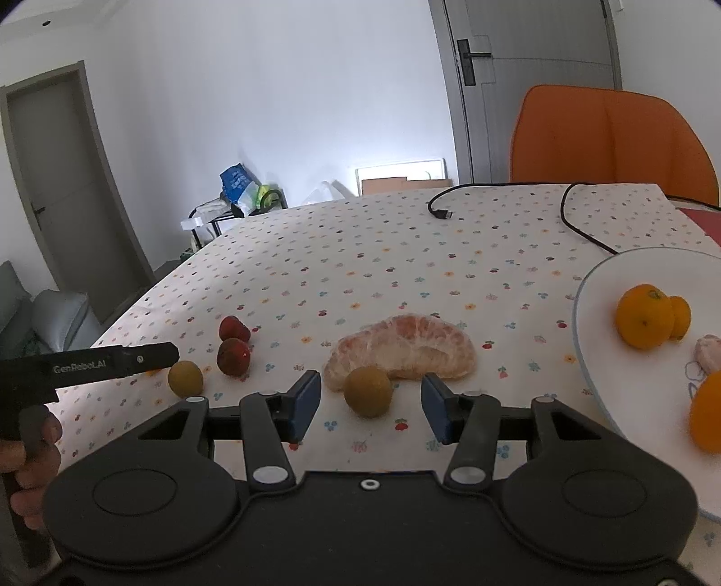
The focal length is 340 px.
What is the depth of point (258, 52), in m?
1.395
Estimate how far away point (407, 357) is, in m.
0.187
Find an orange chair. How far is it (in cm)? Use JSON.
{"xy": [608, 135], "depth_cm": 48.9}
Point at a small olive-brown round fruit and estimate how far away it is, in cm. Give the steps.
Position in the image: (368, 390)
Edge pixels: (358, 368), (379, 417)
Size in the image = √((379 − 358)² + (417 − 368)²) = 53 px
True size ≈ 2.8 cm
Depth = focal length × true size / size in the image = 340 × 2.8 / 53 = 18.0 cm
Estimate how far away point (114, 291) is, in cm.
203.7
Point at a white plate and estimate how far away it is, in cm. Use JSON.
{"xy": [599, 324], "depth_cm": 15.2}
